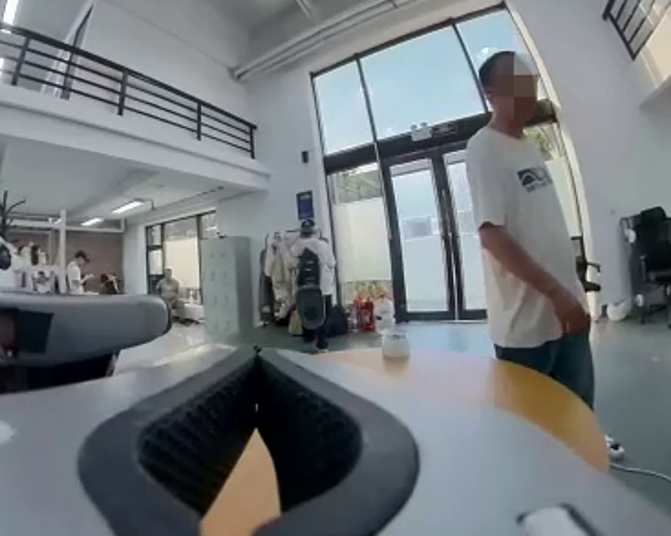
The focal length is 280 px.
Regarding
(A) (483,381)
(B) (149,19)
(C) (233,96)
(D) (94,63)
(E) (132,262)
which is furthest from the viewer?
(E) (132,262)

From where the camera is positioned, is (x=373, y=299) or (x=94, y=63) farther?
(x=373, y=299)

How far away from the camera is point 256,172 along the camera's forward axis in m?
4.175

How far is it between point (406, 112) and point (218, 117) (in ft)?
9.709

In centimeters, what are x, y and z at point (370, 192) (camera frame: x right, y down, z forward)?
(54.0, -109.2, 407.7)

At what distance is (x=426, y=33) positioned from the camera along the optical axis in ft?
11.038

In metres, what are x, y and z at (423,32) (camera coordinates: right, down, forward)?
(1.568, -3.443, 3.362)

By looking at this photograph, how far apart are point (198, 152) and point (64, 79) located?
6.765 feet

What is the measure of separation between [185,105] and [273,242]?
2.472 metres

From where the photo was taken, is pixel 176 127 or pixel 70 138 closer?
pixel 70 138

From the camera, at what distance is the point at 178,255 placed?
561.4 cm

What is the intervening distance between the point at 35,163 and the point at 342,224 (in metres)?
4.296

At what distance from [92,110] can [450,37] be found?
485.8cm

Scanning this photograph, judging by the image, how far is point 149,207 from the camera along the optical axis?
4.289 meters

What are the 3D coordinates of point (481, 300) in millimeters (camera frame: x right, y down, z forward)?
(1955, 473, 3737)

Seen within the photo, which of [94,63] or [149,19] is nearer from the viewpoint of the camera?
[94,63]

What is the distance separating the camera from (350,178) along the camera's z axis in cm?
415.6

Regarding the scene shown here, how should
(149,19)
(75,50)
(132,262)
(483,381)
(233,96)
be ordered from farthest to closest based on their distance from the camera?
(132,262) → (233,96) → (149,19) → (75,50) → (483,381)

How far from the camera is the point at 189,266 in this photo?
551.2cm

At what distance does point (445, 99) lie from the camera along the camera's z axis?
11.413 feet

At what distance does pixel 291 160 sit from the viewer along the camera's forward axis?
418.1cm

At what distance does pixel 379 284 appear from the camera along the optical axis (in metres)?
4.188

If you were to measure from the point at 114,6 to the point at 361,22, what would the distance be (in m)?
3.710
